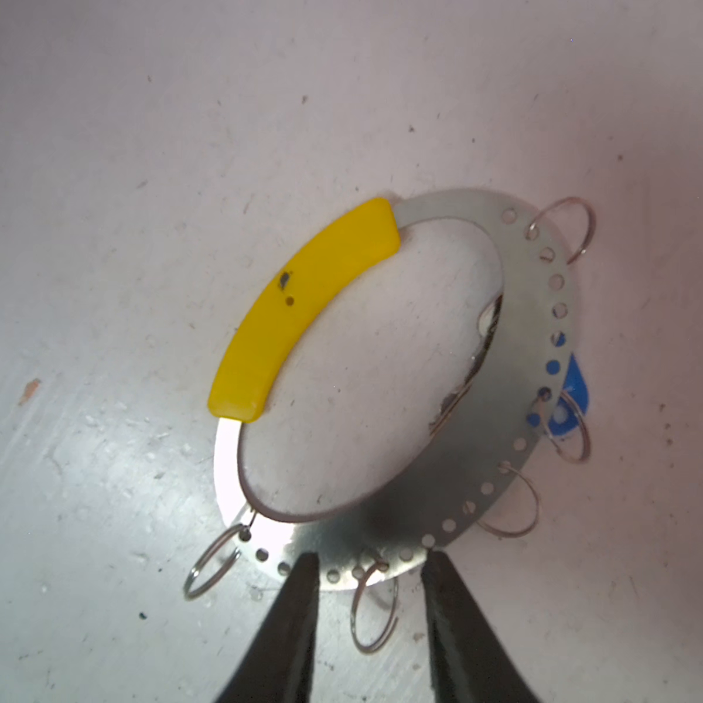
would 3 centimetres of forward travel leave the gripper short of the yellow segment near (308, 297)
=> Yes.
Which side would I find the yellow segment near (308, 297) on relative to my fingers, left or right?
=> Left.
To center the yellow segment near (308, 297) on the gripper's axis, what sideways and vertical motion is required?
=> Left: 1.7 centimetres; up: 4.5 centimetres.
